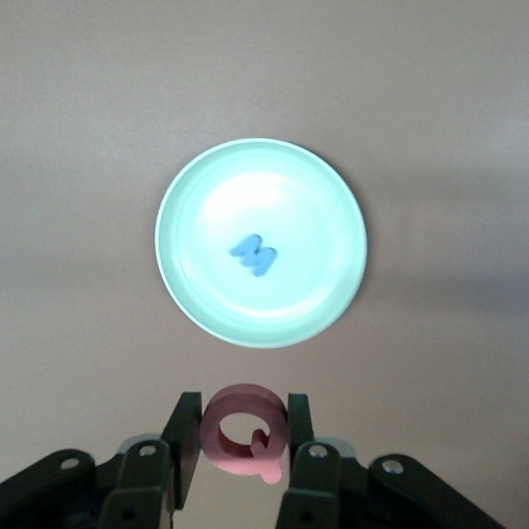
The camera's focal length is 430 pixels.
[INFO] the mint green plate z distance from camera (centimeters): 41.9
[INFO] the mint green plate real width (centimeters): 20.0
